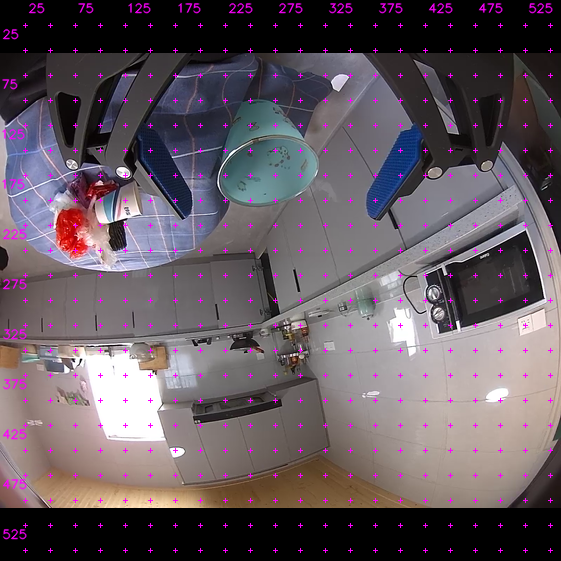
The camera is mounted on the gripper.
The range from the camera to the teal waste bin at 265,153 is 0.547 meters.
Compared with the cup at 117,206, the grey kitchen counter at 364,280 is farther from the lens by 0.504 meters.
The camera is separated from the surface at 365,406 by 1.548 meters.
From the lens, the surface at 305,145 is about 0.351 meters away.
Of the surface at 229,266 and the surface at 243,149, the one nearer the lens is the surface at 243,149.
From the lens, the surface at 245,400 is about 2.127 meters away.
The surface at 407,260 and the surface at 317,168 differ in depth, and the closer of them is the surface at 317,168.
